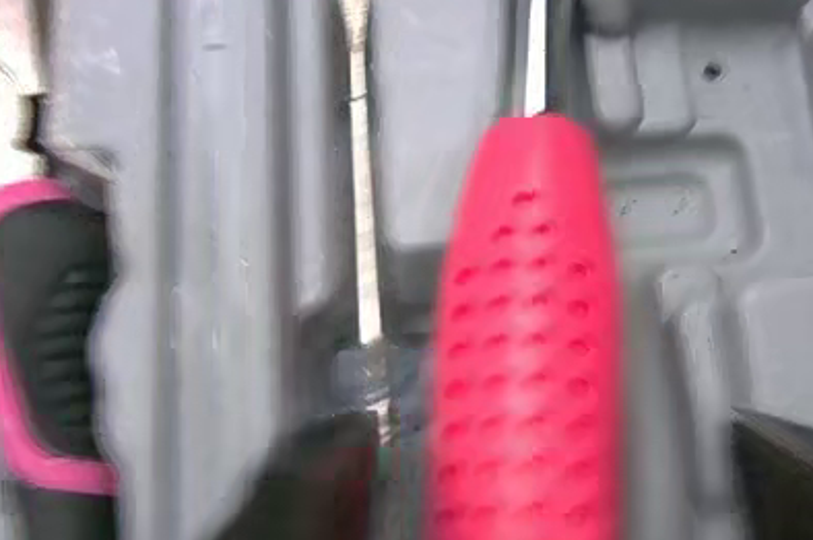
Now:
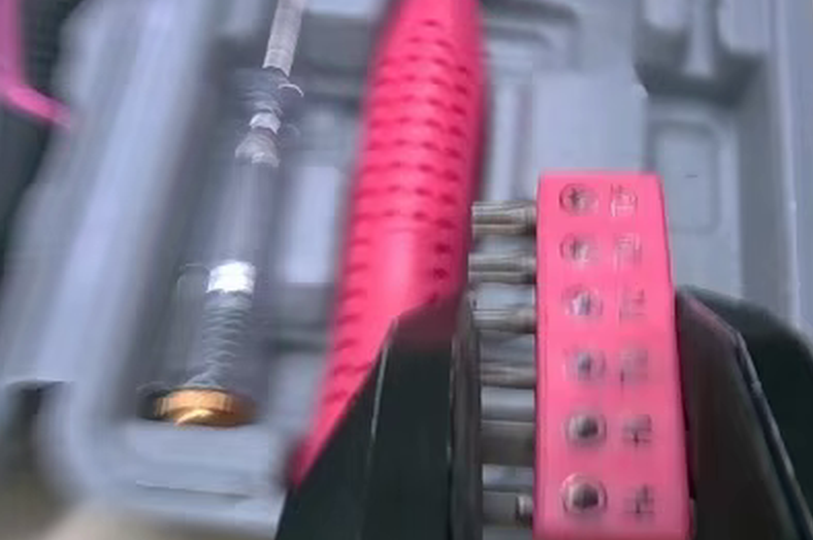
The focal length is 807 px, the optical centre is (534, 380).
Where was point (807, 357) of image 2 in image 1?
on the gripper
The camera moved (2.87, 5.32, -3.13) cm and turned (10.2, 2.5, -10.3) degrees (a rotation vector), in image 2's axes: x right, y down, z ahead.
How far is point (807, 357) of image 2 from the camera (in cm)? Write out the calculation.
Match in image 1: it moves with the camera, so can't triangulate
Depth ≈ 7.2 cm
